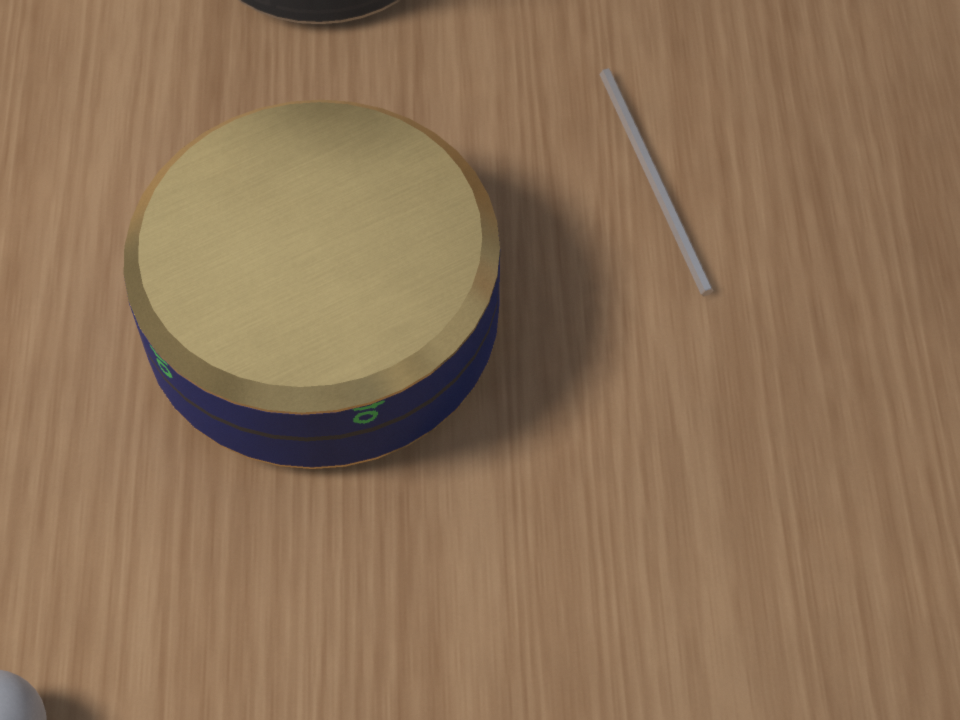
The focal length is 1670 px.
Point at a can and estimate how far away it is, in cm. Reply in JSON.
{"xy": [315, 282], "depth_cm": 36.8}
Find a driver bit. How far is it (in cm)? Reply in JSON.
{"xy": [657, 183], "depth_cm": 42.1}
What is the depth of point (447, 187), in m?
0.381
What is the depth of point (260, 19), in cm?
45.2
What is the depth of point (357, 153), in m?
0.386
